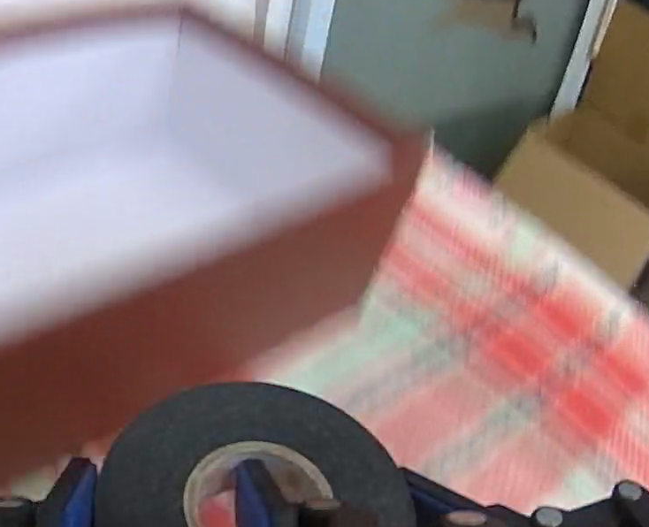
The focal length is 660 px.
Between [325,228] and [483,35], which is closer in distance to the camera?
[325,228]

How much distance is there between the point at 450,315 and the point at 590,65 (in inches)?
48.93

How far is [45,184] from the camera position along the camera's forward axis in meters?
0.36

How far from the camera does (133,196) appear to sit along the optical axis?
0.37m

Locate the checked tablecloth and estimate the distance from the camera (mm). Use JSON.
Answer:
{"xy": [536, 324], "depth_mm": 371}

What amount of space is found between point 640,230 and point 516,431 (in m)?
0.88

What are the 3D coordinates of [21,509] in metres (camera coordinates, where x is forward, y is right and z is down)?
(0.093, -0.048, 0.040)

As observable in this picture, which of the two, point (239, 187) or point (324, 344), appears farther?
point (239, 187)

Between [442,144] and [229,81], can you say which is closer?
[229,81]

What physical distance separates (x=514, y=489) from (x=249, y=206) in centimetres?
21.1

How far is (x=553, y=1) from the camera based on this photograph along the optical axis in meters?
1.16

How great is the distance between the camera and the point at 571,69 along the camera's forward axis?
53.47 inches

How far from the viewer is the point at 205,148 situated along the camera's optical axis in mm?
388

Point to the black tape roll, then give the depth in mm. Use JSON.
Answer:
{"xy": [336, 445], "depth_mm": 160}

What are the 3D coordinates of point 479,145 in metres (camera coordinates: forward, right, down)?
(1.240, 0.305, -0.226)

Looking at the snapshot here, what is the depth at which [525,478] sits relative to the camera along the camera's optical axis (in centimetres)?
28.2

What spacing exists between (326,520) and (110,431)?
15.6cm

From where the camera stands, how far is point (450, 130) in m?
1.12

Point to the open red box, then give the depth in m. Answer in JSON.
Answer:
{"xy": [41, 227], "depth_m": 0.330}

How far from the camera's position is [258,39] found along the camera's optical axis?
0.34 m
